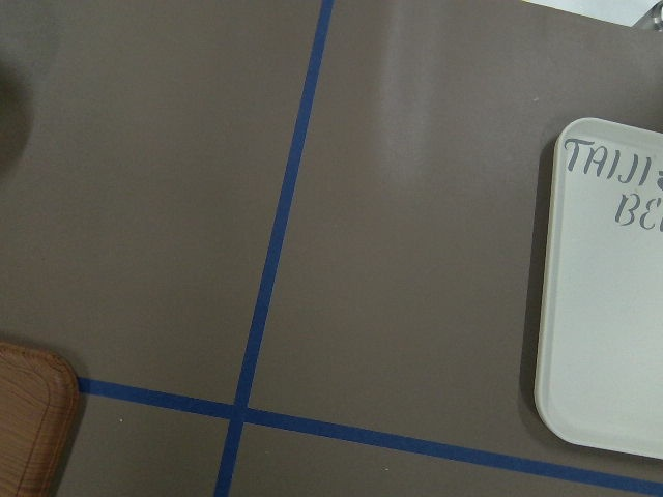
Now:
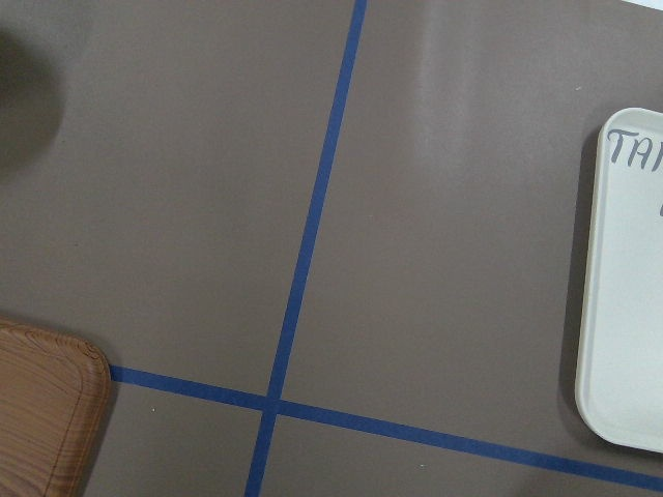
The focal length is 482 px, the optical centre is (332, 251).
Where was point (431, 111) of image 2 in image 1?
[393, 123]
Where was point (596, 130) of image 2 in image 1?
[553, 140]
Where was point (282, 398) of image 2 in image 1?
[249, 406]
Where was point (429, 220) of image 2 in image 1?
[392, 229]
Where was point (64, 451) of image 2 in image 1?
[32, 463]
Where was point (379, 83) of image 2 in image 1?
[343, 96]
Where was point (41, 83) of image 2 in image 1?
[9, 99]
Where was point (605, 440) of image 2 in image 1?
[563, 440]
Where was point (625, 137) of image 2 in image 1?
[581, 146]
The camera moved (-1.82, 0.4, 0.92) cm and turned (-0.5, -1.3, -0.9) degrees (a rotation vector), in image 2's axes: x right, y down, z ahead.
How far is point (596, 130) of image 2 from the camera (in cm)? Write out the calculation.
Match in image 1: (553, 140)
Lens distortion: small
With the camera's turn undone = (553, 140) rotated by (0.5, 1.3, 0.9) degrees = (569, 138)
Shift in x = 569 − 596 = -27 px
Pixels from centre = 569 − 332 = 237 px
Depth = (focal length × move right − pixels from centre × move ahead) / shift = (482 × (-1.82) − 237 × 0.92) / (-27) = (-877.24 − 218.04) / (-27) = -1095.28 / (-27) = 40.6 cm
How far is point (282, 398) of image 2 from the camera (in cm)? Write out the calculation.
Match in image 1: (249, 406)
Lens distortion: small
With the camera's turn undone = (249, 406) rotated by (0.5, 1.3, 0.9) degrees = (258, 400)
Shift in x = 258 − 282 = -24 px
Pixels from centre = 258 − 332 = -74 px
Depth = (focal length × move right − pixels from centre × move ahead) / shift = (482 × (-1.82) − (-74) × 0.92) / (-24) = (-877.24 − (-68.08)) / (-24) = -809.16 / (-24) = 33.7 cm
